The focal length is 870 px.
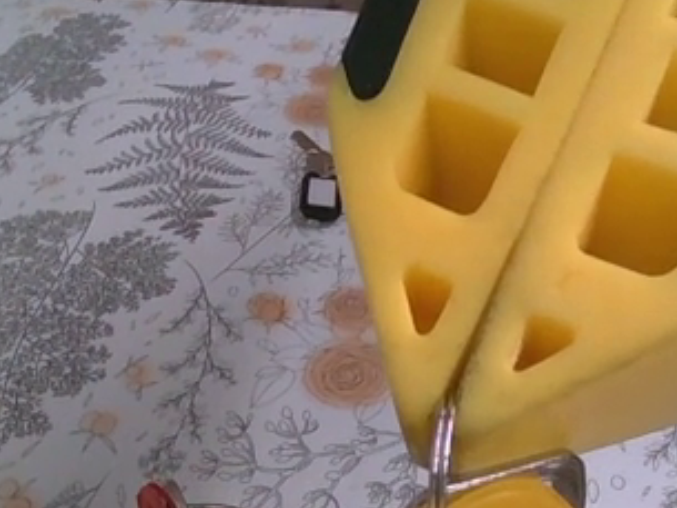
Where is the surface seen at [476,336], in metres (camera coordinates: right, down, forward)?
(0.013, 0.008, 0.083)

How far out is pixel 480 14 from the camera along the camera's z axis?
0.09m

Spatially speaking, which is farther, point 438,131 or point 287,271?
point 287,271

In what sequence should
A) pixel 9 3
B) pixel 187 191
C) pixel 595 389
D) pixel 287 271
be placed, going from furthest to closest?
pixel 9 3 → pixel 187 191 → pixel 287 271 → pixel 595 389

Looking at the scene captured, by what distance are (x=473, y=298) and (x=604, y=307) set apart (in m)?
0.01

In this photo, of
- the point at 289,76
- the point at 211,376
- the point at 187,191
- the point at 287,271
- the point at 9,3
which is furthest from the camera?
the point at 9,3

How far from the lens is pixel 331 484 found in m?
0.33

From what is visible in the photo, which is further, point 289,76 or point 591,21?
point 289,76

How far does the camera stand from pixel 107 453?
0.35m

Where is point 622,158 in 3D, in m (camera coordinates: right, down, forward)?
(0.027, -0.009, 0.081)

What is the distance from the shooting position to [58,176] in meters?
0.49

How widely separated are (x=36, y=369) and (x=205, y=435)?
8.6cm

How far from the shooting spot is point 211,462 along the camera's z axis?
0.34 m

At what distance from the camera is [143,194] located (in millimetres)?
479

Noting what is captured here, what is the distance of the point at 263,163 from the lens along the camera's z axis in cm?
50.0

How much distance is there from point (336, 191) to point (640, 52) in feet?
1.29

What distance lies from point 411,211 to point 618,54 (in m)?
0.03

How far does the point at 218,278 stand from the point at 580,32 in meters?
0.35

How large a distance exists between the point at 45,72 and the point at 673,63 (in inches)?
21.80

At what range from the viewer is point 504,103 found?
0.281ft

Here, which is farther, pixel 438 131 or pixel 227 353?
pixel 227 353

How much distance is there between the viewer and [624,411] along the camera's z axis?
0.09 m

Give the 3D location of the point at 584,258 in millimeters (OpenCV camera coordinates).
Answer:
(23, 0, 80)
